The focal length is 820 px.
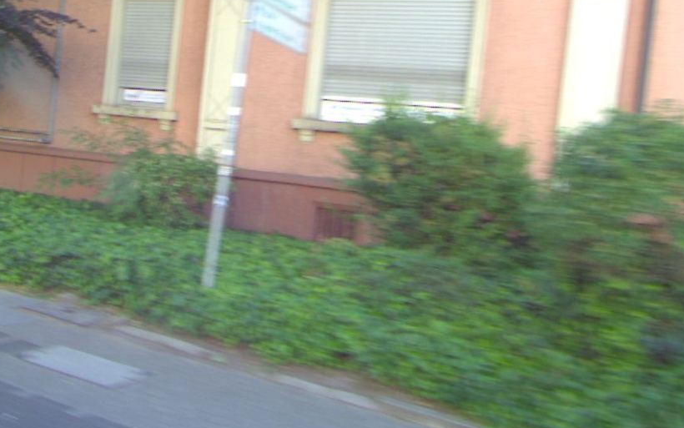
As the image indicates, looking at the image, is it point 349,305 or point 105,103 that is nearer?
point 349,305

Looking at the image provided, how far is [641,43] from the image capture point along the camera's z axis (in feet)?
36.5

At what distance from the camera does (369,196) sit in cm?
850

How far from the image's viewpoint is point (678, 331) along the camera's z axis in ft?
19.1

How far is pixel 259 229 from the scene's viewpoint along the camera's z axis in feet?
39.2

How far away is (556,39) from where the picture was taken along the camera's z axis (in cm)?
1086

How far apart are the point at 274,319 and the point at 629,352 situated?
2412mm

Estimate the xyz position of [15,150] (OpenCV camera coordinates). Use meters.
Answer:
(-5.80, -1.07, 13.95)

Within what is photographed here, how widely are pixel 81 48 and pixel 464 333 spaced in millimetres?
9762

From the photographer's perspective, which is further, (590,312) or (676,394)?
(590,312)

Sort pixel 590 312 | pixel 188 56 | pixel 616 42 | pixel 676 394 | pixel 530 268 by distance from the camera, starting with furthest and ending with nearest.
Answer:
pixel 188 56 → pixel 616 42 → pixel 530 268 → pixel 590 312 → pixel 676 394

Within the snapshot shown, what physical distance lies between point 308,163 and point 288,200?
59 cm

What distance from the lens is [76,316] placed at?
681 centimetres

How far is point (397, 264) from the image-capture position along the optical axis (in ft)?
23.3

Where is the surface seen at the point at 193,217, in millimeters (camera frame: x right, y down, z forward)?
(-1910, 45, 10376)

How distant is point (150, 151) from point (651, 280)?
6895 millimetres

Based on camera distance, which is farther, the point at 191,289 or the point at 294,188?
the point at 294,188

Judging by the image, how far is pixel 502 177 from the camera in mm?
7672

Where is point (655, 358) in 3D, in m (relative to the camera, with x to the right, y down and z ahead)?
(2.01, 0.91, 5.80)

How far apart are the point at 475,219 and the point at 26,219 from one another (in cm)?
504

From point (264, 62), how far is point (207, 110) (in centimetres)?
110

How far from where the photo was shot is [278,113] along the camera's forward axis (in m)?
11.9

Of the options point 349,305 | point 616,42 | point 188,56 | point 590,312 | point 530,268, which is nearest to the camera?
point 590,312
